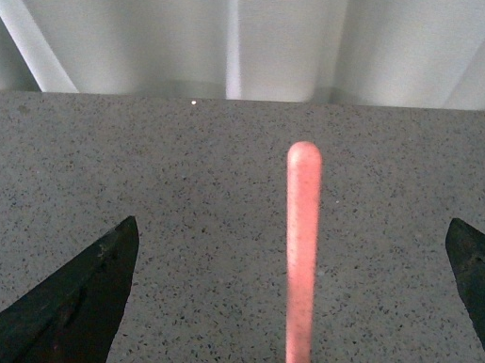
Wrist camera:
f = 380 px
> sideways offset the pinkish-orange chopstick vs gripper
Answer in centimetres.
0.4 cm right.
